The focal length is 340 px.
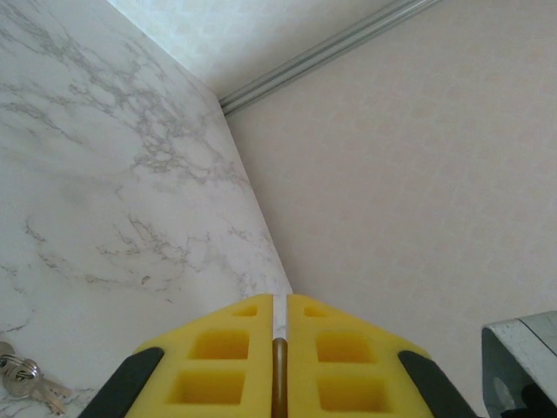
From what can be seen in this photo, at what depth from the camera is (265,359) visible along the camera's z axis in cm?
6.2

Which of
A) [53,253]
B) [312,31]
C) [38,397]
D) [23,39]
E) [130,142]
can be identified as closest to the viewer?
[38,397]

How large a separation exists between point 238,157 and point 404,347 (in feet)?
2.268

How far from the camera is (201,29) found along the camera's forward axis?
0.579 metres

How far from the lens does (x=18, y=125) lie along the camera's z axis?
248 mm

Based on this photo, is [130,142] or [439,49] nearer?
[130,142]

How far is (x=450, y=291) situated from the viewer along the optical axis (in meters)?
0.657

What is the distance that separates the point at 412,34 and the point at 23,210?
76.6cm

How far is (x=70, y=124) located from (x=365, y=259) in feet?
1.891

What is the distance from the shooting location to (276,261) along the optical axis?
0.671 meters

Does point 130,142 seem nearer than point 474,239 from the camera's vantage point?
Yes

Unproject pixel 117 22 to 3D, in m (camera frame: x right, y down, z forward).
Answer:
(-0.222, -0.257, 0.467)

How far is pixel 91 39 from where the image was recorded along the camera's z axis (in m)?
0.390

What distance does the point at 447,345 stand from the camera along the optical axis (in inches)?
25.60

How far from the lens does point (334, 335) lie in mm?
71

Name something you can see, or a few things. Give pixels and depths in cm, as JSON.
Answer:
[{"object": "keys", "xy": [22, 375], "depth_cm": 18.1}]

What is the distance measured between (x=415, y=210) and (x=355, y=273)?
17.6 cm

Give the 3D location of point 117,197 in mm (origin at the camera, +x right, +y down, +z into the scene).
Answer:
(-149, -10, 318)
